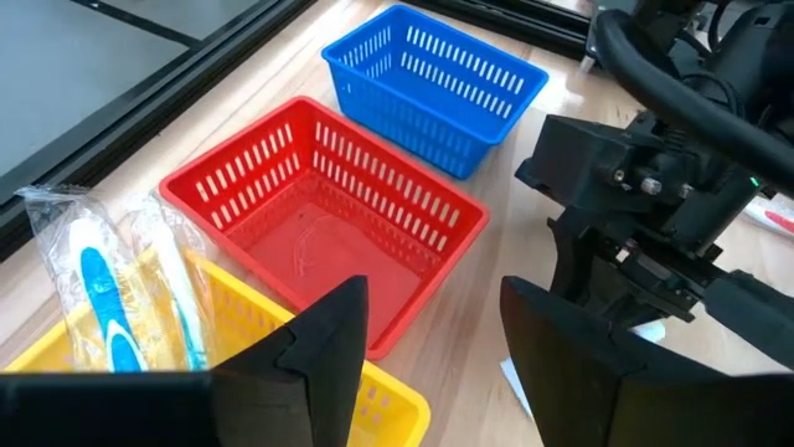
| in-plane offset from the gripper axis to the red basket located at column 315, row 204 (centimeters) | left 7, down 3 |
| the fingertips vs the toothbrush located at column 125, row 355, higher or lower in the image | higher |
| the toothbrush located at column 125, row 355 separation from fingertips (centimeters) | 14 |
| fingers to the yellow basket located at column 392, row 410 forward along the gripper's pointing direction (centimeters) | 5 |
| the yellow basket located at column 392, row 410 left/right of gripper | left |
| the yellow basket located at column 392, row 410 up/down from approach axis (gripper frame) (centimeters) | down 8 |
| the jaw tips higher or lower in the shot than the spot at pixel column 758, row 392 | higher |
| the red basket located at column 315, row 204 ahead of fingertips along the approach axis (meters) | 0.18 |
